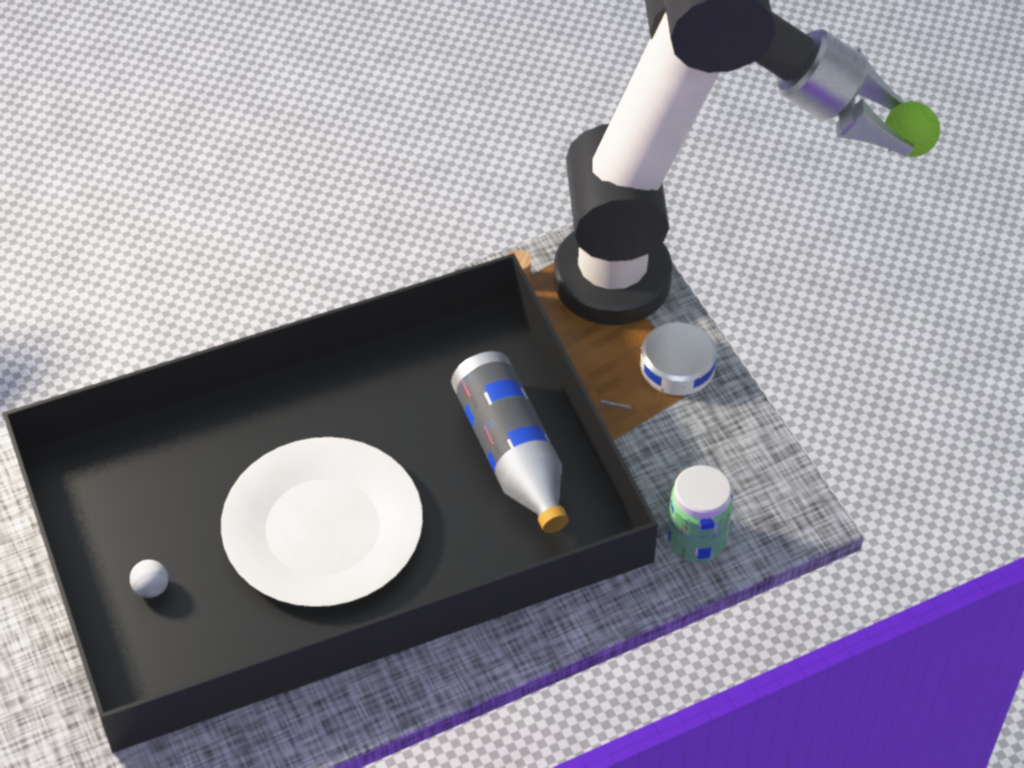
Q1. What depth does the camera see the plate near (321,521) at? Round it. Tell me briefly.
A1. The plate near (321,521) appears at a camera distance of 2.3 metres.

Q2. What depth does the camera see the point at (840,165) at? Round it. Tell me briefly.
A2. The point at (840,165) appears at a camera distance of 3.8 metres.

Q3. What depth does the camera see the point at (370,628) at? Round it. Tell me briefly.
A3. The point at (370,628) appears at a camera distance of 2.2 metres.

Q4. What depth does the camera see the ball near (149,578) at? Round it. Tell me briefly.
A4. The ball near (149,578) appears at a camera distance of 2.2 metres.

